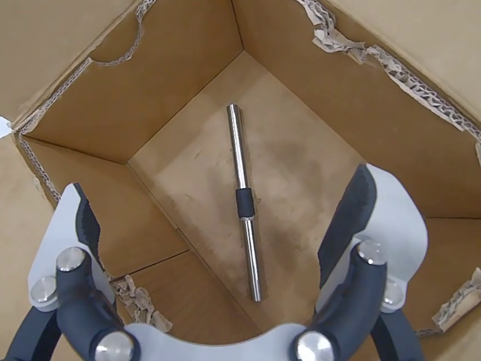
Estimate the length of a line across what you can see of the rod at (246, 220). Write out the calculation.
Physical span ≈ 23.0 cm
Endpoints: (231, 104), (258, 301)
Span in the image = sqrt((258 - 231)^2 + (301 - 104)^2) = 199 px
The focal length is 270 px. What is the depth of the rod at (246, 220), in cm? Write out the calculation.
Depth = focal length * physical span / span in the image = 270 * 23.0 / 199 = 31.2 cm
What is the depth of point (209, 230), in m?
0.329
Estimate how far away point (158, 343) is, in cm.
6.1
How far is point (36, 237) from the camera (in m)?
0.186
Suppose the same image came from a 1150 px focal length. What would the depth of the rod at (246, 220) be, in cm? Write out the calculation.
Depth = focal length * physical span / span in the image = 1150 * 23.0 / 199 = 132.9 cm
